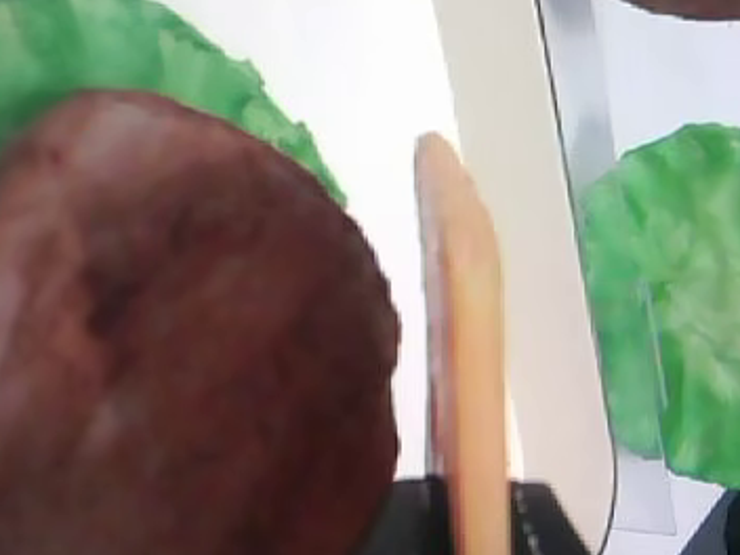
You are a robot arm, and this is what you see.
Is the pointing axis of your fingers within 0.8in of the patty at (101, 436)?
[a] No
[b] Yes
[a] No
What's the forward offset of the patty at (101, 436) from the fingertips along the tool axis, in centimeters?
0.8cm
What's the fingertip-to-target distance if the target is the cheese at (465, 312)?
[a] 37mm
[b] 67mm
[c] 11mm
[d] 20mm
[a] 37mm
